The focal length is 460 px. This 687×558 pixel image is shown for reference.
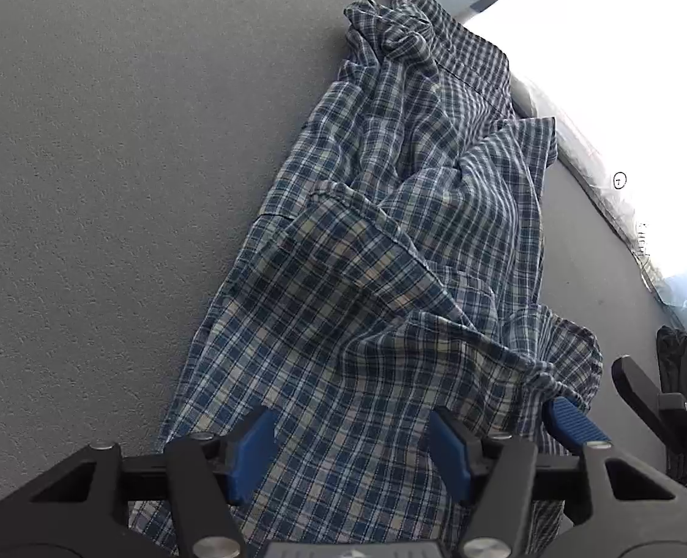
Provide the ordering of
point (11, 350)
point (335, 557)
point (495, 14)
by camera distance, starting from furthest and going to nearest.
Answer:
point (495, 14), point (11, 350), point (335, 557)

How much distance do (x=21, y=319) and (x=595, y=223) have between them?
693mm

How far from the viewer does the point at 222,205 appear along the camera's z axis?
0.833ft

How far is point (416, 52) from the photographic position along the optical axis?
29.7 cm

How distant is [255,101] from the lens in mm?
294

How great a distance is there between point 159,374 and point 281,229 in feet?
0.30

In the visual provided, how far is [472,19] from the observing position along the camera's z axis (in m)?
0.45

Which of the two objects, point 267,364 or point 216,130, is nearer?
point 267,364

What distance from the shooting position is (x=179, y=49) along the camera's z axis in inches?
10.64

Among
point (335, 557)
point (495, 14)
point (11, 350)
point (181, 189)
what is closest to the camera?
point (335, 557)

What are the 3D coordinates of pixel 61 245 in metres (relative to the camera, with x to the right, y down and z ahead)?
(-0.137, -0.018, 0.192)

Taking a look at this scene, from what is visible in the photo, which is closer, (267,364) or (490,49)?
(267,364)

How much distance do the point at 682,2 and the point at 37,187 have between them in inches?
23.46

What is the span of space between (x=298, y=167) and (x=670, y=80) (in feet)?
1.62

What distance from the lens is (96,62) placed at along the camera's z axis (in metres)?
0.23

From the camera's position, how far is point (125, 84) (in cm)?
23.8

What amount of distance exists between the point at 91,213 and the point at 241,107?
128mm

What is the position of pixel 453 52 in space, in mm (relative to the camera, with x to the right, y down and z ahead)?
(116, -245, 441)

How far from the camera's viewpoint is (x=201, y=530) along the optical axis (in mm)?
62

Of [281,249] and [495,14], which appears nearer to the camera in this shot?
[281,249]

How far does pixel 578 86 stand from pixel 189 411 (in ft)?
1.84

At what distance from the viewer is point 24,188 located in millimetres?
186

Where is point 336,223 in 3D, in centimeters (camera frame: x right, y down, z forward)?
(-0.3, -2.6, 21.2)
